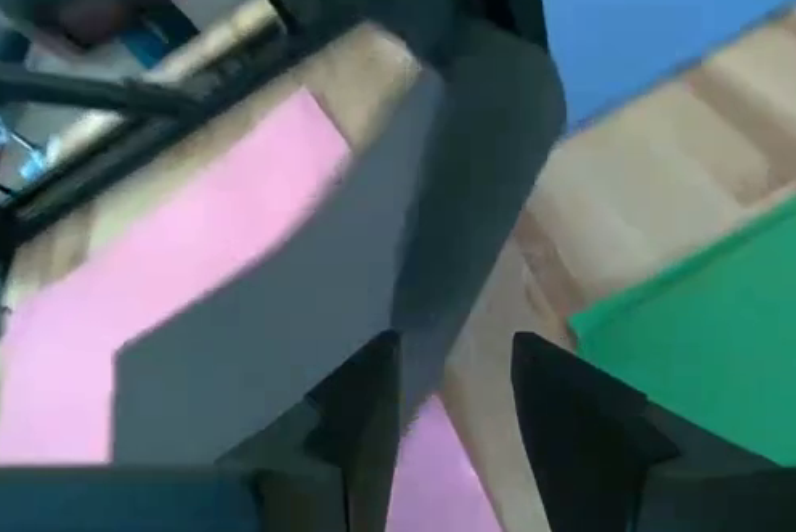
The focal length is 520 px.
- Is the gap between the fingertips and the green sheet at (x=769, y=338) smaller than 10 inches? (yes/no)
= yes
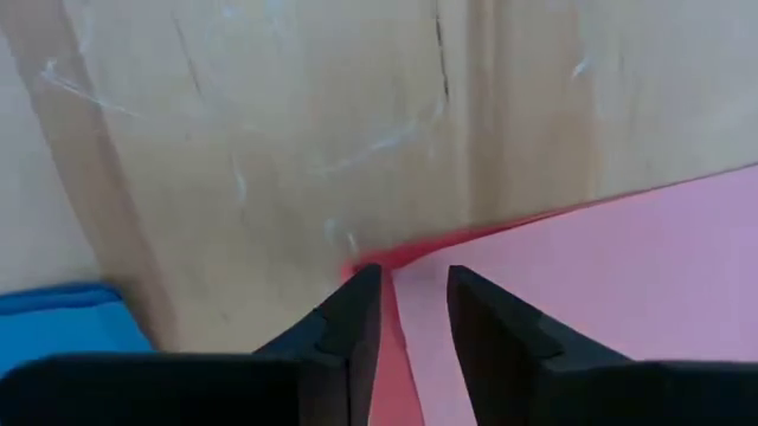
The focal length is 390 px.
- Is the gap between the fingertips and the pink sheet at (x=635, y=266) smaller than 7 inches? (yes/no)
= yes
